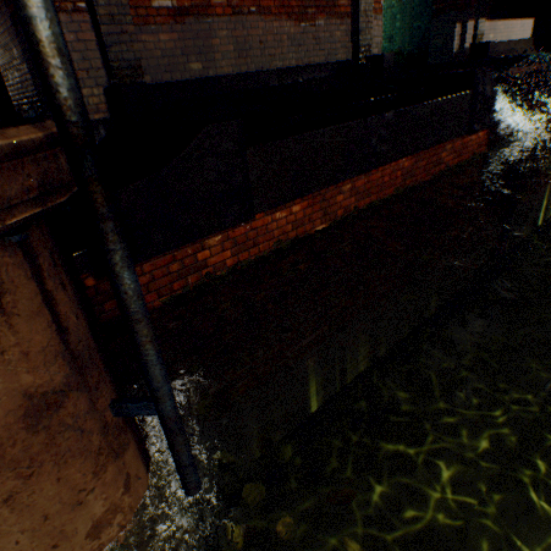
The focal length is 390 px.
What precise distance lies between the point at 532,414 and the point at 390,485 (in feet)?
10.2

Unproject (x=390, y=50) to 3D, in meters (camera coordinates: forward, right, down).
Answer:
(12.63, 3.44, -6.75)

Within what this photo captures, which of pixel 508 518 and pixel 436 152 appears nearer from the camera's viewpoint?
pixel 508 518

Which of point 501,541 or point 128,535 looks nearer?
point 128,535

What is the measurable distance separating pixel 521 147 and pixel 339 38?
17.2 feet

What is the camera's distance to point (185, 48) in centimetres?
574

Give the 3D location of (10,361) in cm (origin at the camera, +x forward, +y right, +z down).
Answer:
(123, -87, 28)

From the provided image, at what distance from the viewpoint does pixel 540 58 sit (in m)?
9.88

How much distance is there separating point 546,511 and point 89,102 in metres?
8.36

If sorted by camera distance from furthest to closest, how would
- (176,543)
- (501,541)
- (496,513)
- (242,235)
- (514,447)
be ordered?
(514,447) → (496,513) → (501,541) → (242,235) → (176,543)

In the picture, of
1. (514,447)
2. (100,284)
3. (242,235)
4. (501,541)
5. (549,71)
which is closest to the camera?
(100,284)

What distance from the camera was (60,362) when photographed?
1395mm

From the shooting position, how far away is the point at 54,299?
138 centimetres

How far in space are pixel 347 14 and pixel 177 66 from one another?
389cm

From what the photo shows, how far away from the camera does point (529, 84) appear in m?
9.18

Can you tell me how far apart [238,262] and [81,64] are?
305cm

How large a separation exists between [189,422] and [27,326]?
3.61m

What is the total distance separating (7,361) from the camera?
1227 mm

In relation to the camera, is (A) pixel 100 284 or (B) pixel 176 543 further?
(A) pixel 100 284

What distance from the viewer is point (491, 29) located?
11.8 m

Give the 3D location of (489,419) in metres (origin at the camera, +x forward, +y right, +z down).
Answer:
(6.84, 3.75, 2.57)

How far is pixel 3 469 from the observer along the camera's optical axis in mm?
1280

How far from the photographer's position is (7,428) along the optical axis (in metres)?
1.25
